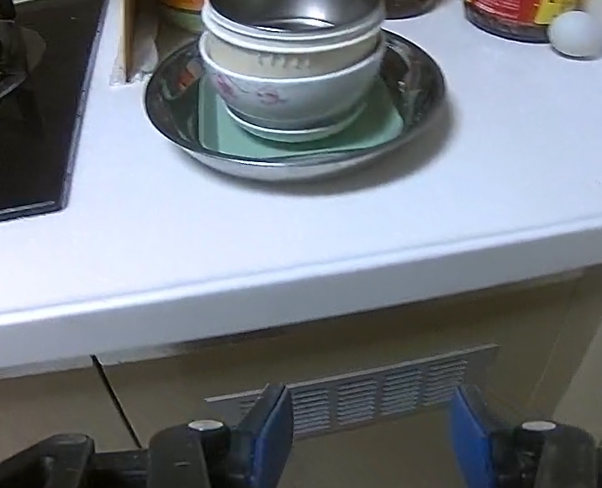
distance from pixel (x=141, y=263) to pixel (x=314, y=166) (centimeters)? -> 11.9 cm.
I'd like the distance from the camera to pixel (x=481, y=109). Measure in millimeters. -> 472 mm.
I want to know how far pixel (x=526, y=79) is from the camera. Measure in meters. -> 0.509 m.
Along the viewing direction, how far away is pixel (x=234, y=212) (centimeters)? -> 39.3 cm.
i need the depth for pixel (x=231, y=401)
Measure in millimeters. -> 460 mm.
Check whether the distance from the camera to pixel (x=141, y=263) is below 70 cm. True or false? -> True.
